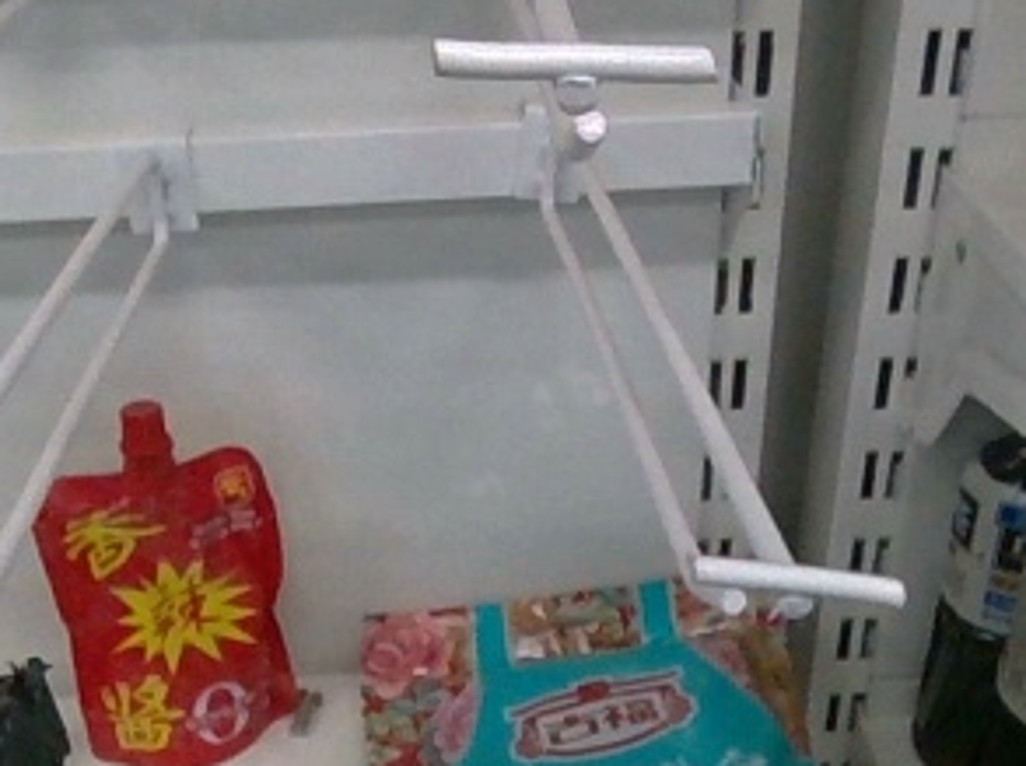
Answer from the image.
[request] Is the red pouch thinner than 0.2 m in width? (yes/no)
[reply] yes
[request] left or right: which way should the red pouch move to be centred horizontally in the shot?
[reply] right
